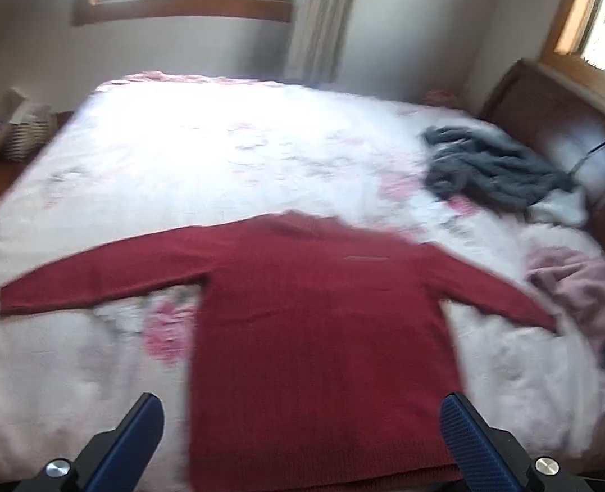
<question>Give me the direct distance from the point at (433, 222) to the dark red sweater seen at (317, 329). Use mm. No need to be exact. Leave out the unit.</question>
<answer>522</answer>
